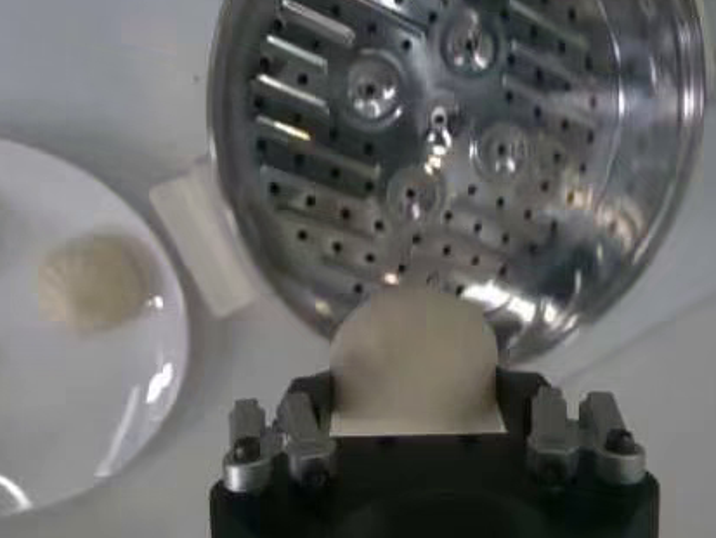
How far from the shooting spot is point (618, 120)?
1.283ft

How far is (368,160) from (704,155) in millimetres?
450

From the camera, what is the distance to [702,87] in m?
0.33

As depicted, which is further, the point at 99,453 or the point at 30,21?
the point at 99,453

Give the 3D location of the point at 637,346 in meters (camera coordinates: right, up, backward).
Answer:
(0.331, -0.091, -0.651)

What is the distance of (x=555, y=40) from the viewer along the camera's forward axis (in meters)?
0.38

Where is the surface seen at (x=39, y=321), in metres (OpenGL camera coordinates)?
(-0.266, -0.044, -0.500)

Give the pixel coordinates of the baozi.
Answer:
(413,361)

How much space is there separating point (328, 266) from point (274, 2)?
0.538ft

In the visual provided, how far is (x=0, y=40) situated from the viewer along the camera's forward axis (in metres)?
0.44

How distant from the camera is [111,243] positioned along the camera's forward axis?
479mm

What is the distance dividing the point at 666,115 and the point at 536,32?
102 mm

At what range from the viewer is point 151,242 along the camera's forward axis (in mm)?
482

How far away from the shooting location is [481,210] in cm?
39.4

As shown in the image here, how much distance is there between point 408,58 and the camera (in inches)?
14.20

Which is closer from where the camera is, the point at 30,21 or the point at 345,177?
the point at 345,177

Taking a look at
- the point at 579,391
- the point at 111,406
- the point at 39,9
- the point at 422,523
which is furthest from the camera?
the point at 579,391

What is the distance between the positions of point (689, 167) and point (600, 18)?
11.6 cm
